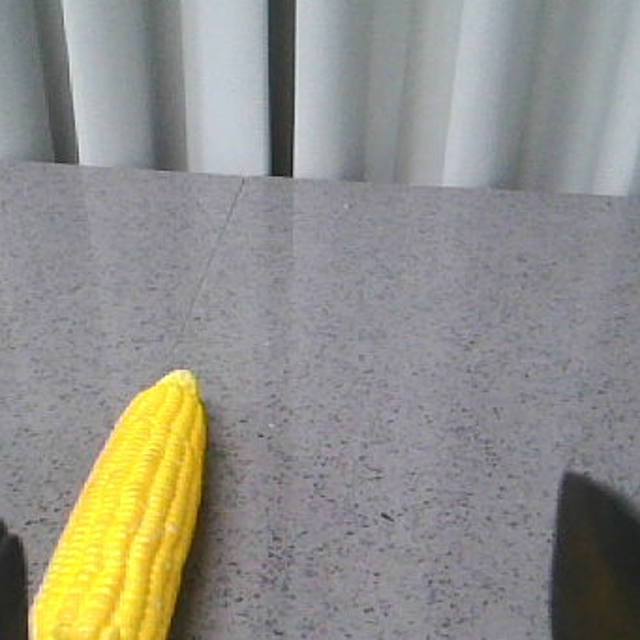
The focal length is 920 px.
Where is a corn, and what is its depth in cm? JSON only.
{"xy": [124, 545], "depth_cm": 32.4}
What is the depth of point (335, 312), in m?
0.549
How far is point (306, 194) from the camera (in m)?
0.688
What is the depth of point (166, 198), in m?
0.680
